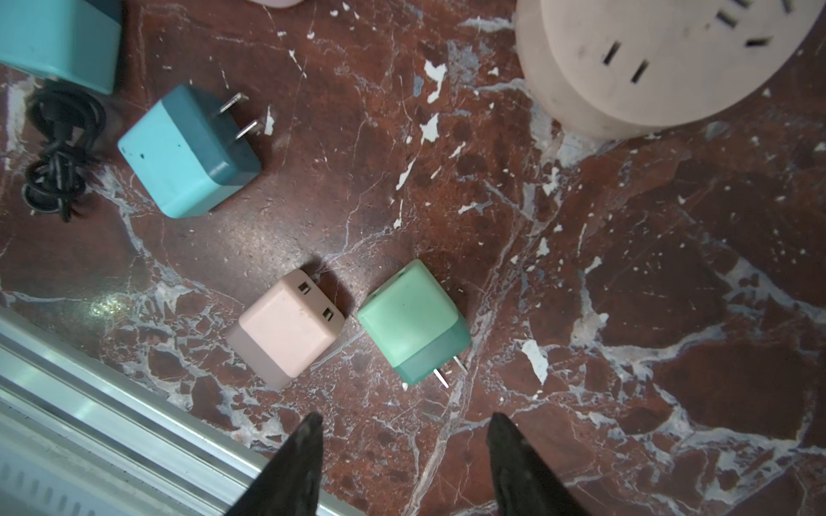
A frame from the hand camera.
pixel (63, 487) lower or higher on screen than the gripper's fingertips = lower
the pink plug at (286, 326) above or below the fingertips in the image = above
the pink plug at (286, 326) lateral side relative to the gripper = left
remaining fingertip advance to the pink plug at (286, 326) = 5.5 centimetres
